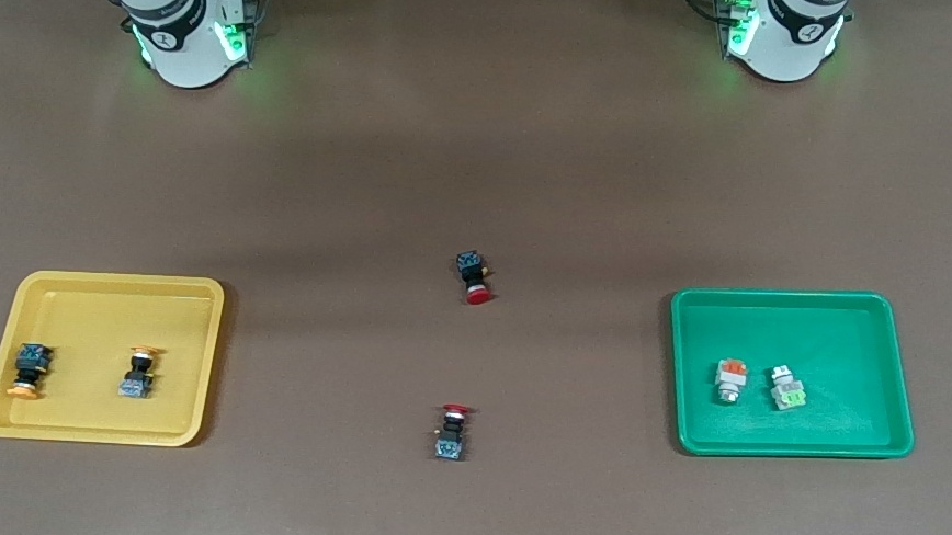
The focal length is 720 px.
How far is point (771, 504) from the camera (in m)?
1.014
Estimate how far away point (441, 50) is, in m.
1.289
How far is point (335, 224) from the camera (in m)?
1.188
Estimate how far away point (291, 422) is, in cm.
107.2
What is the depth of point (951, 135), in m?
1.224
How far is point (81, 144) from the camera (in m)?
1.246
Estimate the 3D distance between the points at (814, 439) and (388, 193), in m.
0.765
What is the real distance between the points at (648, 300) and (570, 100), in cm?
39.4
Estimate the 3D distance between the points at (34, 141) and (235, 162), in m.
0.358
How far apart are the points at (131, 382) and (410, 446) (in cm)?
42.7
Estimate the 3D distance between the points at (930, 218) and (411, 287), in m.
0.851
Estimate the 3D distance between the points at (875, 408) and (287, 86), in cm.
110.0
